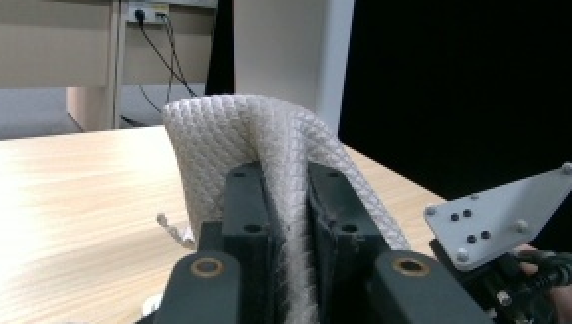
Of the white cloth at 245,142 and the point at 398,54, which lies nearer to the camera?
the white cloth at 245,142
Please determine whether the point at 435,201 is closer to the camera than the point at 527,163. Write 1 for yes and 0 for no.
1
How much distance separates the camera from the point at 455,136?
1280 mm
Tell me how far into the scene the point at 42,102 sits, measured from the camera.
2286 mm
camera to the point at 358,259 distance pls
78 mm
Between the point at 455,136 and the point at 225,130, what's the distance?
1266 mm
How far is the point at 527,163 to the white cloth at 245,142?
1217 mm
What depth does the camera see the point at 225,130 at?
118 mm
